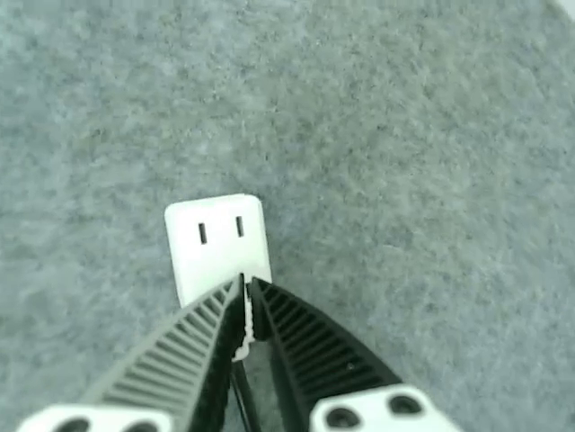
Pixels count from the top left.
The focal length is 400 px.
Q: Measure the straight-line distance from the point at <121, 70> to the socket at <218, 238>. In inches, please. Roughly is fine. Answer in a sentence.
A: Taking depth into account, the point at <121, 70> and the socket at <218, 238> are 3 inches apart.
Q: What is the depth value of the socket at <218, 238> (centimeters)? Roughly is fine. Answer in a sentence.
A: The socket at <218, 238> sits 14 centimeters from the camera.
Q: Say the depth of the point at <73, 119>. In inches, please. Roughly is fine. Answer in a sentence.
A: The camera sees the point at <73, 119> at a depth of 5 inches.
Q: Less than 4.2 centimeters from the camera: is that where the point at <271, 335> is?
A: no
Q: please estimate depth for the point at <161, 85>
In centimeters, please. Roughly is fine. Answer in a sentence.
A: The point at <161, 85> sits 15 centimeters from the camera.
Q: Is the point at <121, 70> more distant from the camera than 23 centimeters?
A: no
